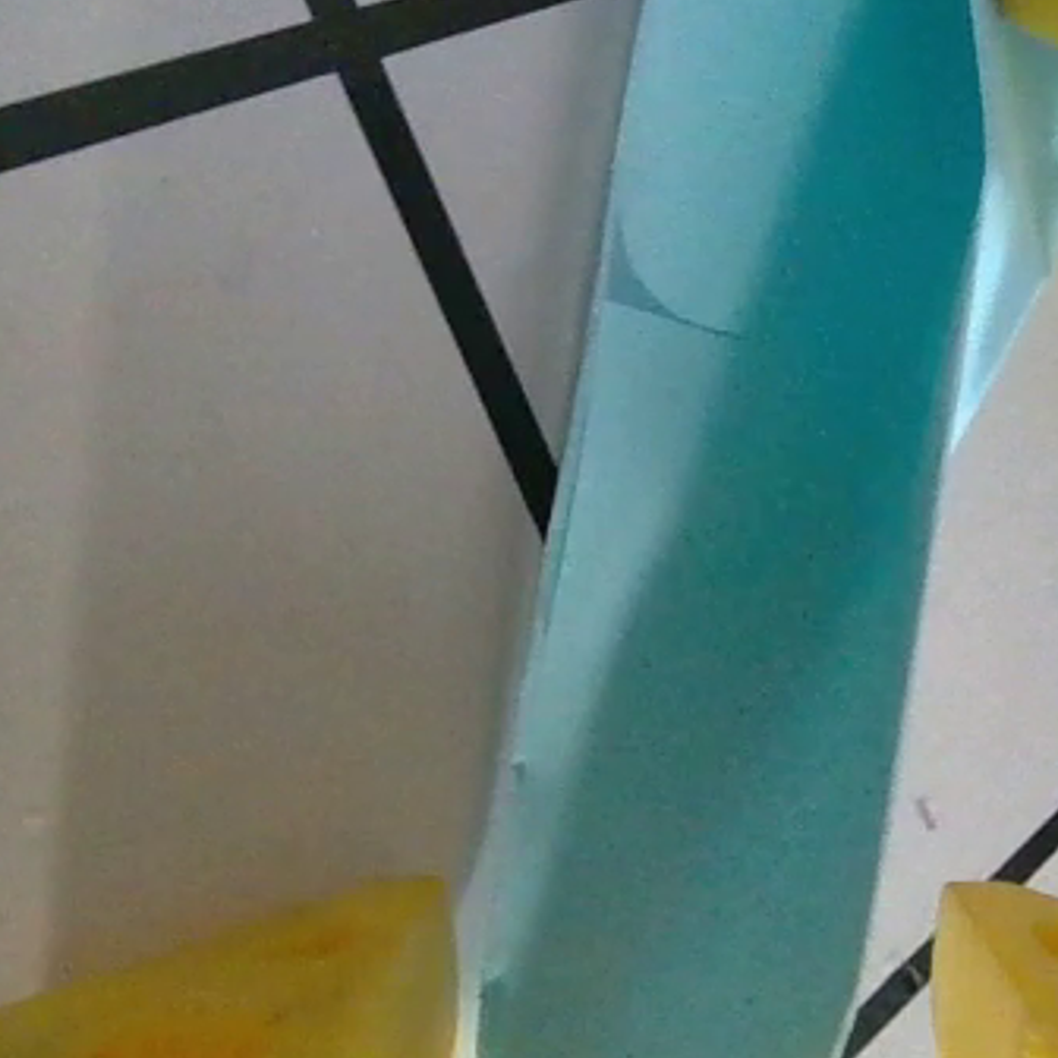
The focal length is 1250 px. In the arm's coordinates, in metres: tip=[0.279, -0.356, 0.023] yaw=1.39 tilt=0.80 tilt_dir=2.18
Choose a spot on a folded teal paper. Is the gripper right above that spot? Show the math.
Folded teal paper: pixel (741, 672)
Going straight down, the gripper lands at: (616, 910)
Offset right in the image ≈ 0.011 m
Offset up in the image ≈ 0.019 m
Image right, in the arm's axes = (cos(yaw), sin(yaw)) = (cos(1.39), sin(1.39)) = (0.180, 0.984)
Image up, in the arm's axes = (-sin(yaw), cos(yaw)) = (-0.984, 0.180)
Move = offset right * image right + offset up * image up = 0.011 * (0.180, 0.984) + 0.019 * (-0.984, 0.180) = (-0.017, 0.014) m
New position = tip + move = (0.279, -0.356) + (-0.017, 0.014) = (0.262, -0.342) m
Distance to move = sqrt((-0.017)^2 + 0.014^2) = 0.022 m
Lined up (within 0.02 m)? 0.022 >= 0.02, so no
